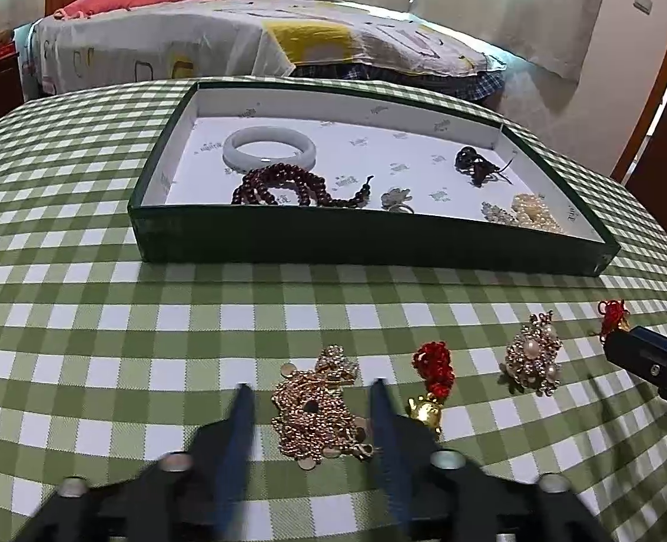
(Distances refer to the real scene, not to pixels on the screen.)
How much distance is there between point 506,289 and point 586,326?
6.9 cm

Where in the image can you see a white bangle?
(270, 145)

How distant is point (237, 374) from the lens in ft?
0.440

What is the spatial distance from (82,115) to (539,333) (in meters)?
0.447

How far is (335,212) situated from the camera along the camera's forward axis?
0.161 metres

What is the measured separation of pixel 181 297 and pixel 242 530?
4.10 inches

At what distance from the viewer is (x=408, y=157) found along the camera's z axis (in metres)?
0.303

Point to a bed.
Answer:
(249, 33)

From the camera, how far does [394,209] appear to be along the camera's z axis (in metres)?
0.231

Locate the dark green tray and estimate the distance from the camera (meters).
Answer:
(367, 248), 0.184 meters

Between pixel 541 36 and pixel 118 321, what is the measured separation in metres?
1.835

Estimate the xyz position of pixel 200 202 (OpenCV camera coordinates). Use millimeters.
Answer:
(-79, -42, 205)

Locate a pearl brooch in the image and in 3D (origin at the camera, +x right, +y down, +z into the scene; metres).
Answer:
(535,354), at (0.097, 0.038, 0.150)

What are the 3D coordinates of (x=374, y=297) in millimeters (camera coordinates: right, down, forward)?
(20, 13, 177)

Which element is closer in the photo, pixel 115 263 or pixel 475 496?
pixel 475 496

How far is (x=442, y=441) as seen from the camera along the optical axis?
0.128 m

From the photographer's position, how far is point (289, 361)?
143 mm

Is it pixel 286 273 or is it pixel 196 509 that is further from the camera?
pixel 286 273

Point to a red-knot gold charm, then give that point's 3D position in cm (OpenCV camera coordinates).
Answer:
[433,381], at (4.2, 4.5, 14.1)

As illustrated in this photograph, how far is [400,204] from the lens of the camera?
0.231 metres

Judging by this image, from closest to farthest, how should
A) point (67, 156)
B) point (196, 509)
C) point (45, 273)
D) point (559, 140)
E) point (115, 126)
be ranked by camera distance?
point (196, 509)
point (45, 273)
point (67, 156)
point (115, 126)
point (559, 140)

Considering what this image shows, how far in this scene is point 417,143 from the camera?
332mm
